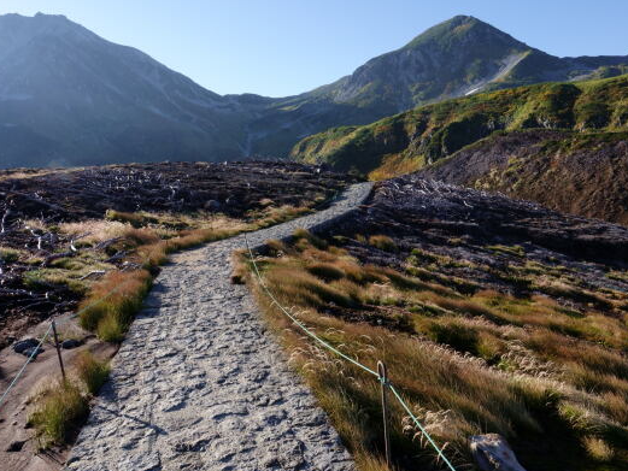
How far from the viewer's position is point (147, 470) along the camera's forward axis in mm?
4901

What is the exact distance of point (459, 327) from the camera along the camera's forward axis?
10901mm

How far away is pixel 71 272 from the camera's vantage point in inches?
570

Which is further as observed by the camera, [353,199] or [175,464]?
[353,199]

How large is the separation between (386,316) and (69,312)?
375 inches

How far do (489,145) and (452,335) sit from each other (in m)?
65.8

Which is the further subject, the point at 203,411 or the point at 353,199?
the point at 353,199

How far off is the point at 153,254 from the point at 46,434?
12701mm

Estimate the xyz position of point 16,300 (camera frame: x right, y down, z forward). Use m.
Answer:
(-9.10, 1.99, 11.68)

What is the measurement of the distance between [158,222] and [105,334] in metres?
20.7

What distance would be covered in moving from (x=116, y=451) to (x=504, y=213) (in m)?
42.0

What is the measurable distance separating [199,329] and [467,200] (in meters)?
39.7

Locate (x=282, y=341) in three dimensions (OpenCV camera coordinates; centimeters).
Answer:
(-68, 232, 834)

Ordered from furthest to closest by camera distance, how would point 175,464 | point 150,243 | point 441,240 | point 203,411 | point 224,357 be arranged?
1. point 441,240
2. point 150,243
3. point 224,357
4. point 203,411
5. point 175,464

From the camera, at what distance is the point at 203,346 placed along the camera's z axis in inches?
338

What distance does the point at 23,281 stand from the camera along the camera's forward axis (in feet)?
43.0

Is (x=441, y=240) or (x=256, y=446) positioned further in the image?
(x=441, y=240)

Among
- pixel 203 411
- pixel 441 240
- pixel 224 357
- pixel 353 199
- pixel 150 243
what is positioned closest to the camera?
pixel 203 411

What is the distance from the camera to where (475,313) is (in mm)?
14719

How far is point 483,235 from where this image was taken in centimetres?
3305

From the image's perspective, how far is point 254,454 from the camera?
16.6 feet

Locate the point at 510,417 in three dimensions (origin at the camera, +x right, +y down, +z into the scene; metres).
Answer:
(2.92, 2.71, 5.65)

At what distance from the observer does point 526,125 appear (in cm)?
7449
